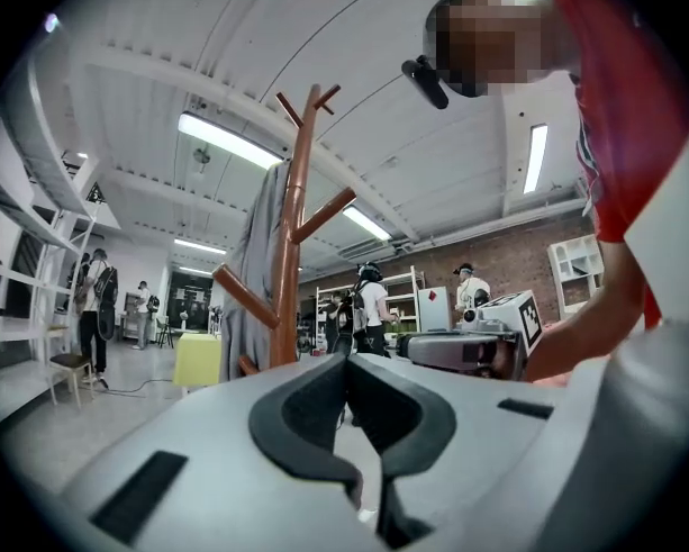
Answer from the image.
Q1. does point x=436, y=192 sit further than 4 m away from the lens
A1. No.

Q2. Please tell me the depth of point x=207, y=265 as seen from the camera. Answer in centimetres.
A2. 443.0 cm.

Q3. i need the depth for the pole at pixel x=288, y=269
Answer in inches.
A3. 8.6 in.

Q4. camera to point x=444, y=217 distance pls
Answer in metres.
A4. 2.973 m.

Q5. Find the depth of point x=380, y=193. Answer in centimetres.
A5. 247.5 cm.

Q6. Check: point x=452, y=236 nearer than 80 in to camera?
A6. No.

